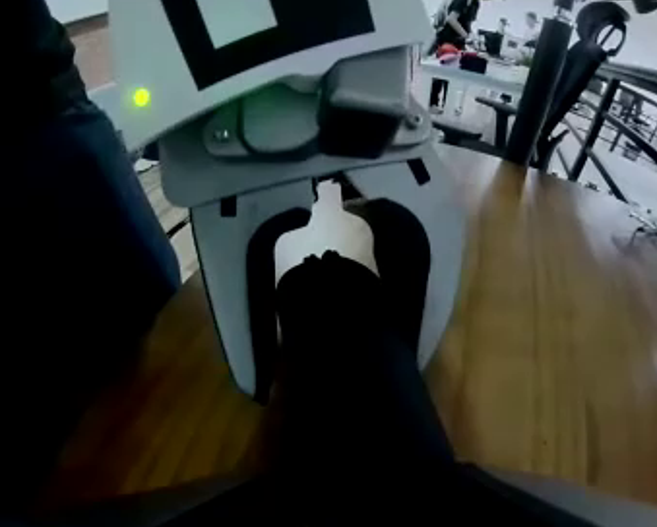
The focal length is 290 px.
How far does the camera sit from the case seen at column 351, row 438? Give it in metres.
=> 0.092 m
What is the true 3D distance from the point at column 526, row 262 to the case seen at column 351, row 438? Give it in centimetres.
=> 24.5 cm
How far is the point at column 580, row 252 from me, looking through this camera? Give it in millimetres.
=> 251 mm
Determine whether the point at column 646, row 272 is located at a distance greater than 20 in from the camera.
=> No
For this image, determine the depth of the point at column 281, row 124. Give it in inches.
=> 3.7 in
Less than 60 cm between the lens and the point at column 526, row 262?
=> Yes
